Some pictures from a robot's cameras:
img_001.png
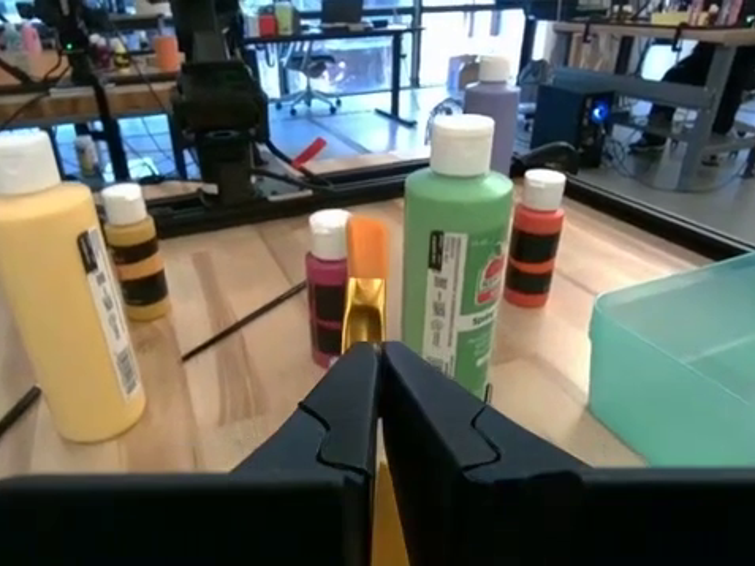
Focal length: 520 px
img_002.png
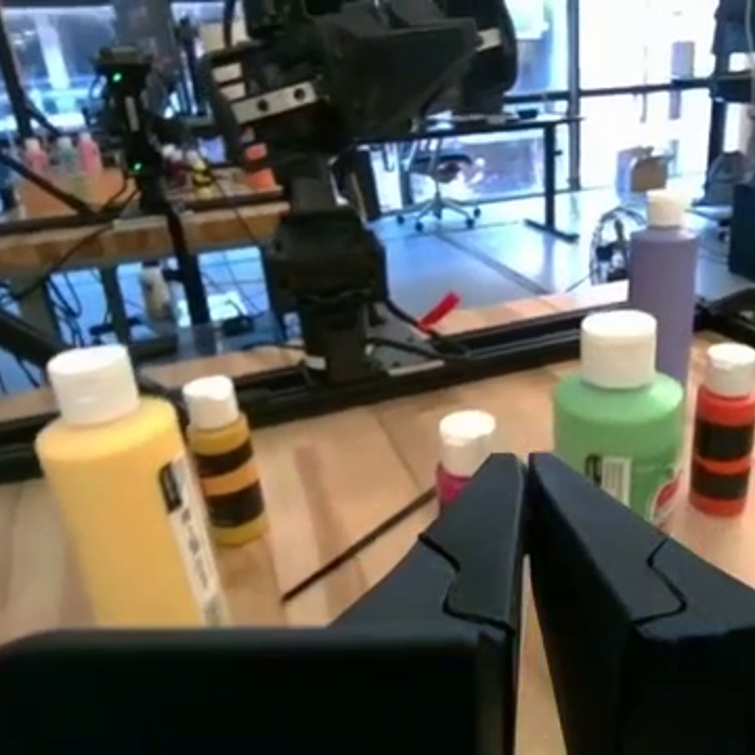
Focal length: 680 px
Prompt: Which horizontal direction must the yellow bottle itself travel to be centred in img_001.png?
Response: right

